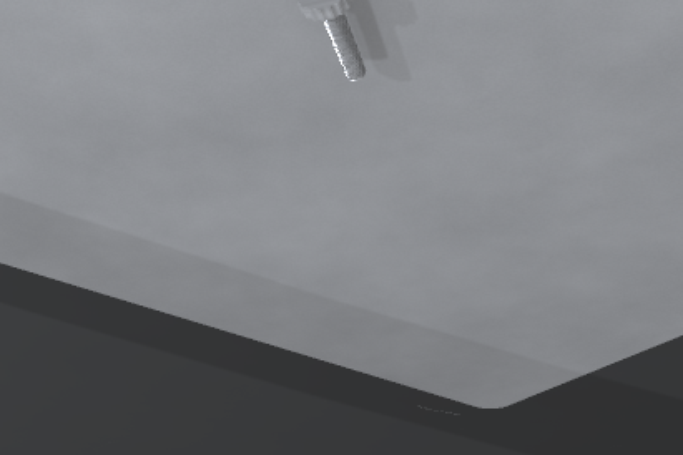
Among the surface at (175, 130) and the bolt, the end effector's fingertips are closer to the bolt.
